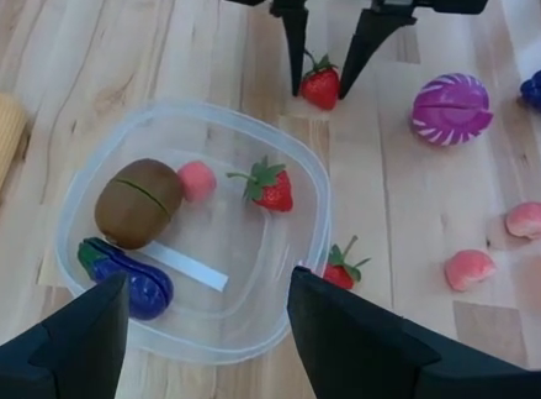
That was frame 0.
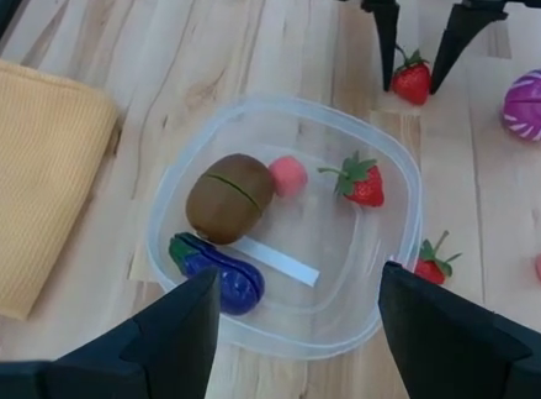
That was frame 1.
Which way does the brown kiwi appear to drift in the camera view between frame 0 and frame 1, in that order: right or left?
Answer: right
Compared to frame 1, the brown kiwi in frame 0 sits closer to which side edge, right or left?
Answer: left
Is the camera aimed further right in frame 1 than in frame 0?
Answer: no
